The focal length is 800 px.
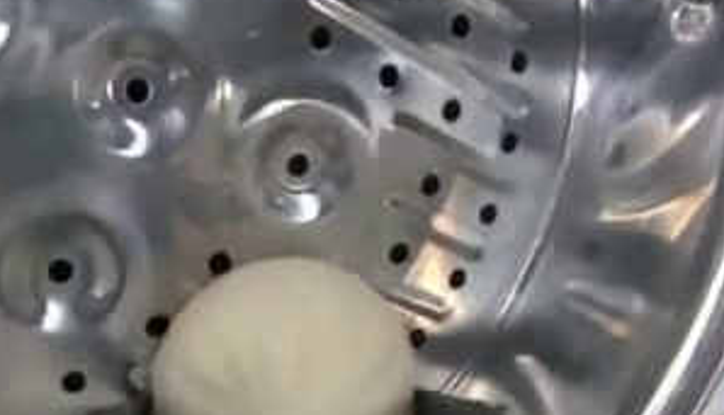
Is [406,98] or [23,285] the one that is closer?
[23,285]

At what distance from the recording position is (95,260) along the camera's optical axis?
0.21m

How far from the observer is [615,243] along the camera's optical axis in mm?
251

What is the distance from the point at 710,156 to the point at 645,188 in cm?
2.4

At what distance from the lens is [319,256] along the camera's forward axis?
0.788ft

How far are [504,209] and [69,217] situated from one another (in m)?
0.14

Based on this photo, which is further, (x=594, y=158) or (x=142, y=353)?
(x=594, y=158)

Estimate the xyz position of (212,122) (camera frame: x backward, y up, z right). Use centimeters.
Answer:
(-21.7, 2.3, -4.1)

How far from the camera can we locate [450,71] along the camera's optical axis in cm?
24.8

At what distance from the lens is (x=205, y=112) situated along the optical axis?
216 mm

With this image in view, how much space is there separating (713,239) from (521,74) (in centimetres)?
7.5

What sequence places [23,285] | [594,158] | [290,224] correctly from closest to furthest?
[23,285] < [290,224] < [594,158]

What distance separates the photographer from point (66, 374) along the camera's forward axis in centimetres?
22.1

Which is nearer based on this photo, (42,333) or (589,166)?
(42,333)

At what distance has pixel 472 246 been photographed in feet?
0.87

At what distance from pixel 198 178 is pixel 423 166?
0.07m

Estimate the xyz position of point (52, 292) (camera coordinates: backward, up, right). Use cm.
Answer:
(-20.8, -2.3, -8.4)

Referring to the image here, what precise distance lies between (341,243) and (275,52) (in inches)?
2.39

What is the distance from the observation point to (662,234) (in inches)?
9.30

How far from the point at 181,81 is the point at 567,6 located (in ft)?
0.41

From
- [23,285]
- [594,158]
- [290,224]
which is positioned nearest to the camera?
[23,285]

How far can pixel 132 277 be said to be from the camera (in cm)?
21.7

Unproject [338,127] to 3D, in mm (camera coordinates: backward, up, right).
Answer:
(-234, 23, -7)
